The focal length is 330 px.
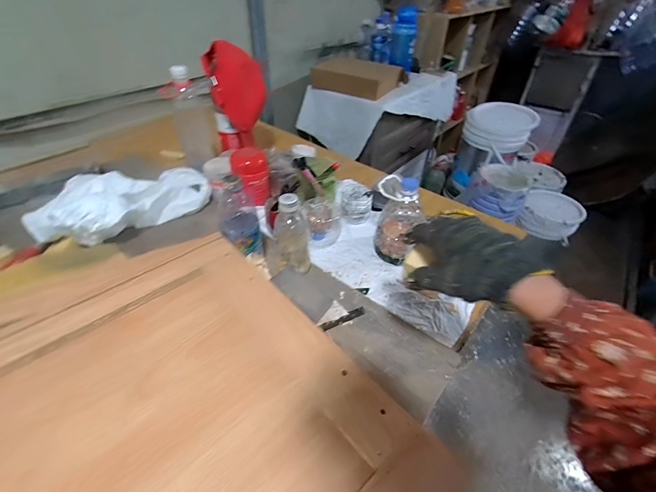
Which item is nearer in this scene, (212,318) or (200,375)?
(200,375)

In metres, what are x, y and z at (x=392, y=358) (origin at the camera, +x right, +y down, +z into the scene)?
(0.100, 0.174, 0.510)

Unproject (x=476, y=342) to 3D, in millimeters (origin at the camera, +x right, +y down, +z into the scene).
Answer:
(656, 428, 1456)

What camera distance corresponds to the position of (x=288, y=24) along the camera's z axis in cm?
142.6

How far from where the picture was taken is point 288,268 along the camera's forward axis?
569mm

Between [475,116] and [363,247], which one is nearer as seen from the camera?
[363,247]

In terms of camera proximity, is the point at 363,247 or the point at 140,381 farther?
the point at 363,247

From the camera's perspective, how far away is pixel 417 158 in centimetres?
181.6

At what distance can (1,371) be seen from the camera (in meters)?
0.31

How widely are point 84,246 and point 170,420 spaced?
0.50m

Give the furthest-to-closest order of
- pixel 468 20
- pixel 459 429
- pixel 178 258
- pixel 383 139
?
pixel 468 20 > pixel 383 139 > pixel 459 429 > pixel 178 258

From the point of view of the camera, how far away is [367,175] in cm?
96.5

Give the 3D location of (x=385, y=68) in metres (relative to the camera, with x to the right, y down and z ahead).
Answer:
(0.250, -0.775, 1.442)

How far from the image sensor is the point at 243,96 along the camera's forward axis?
782 millimetres

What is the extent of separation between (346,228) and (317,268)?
0.507 feet

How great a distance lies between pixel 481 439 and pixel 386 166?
3.886ft

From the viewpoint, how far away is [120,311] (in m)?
0.36

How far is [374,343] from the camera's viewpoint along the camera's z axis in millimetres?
527

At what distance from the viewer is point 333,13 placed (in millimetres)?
1465

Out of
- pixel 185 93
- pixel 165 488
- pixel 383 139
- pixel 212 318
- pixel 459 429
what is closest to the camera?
pixel 165 488

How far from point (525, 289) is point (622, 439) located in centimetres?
14.0

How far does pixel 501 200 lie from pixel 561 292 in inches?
50.91

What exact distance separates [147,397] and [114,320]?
0.333 ft
